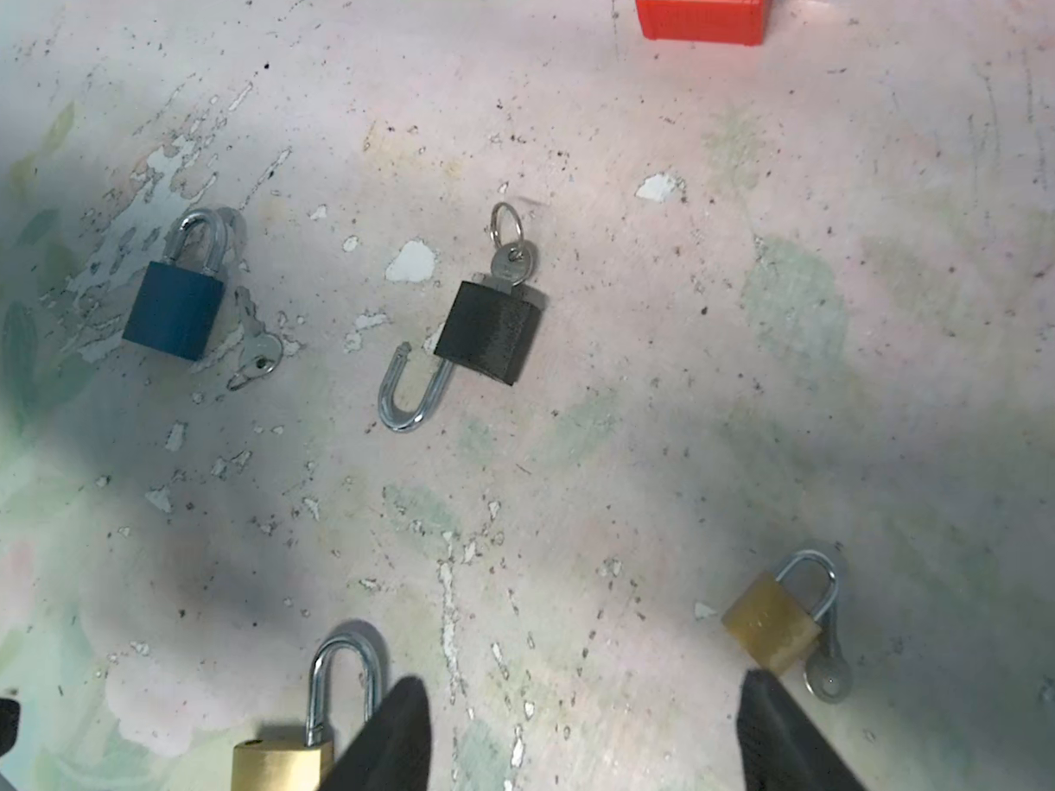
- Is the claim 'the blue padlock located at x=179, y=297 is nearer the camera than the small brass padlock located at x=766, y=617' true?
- no
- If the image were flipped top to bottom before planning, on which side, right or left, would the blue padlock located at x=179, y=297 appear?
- left
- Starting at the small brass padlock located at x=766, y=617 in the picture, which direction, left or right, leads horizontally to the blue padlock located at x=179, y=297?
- left
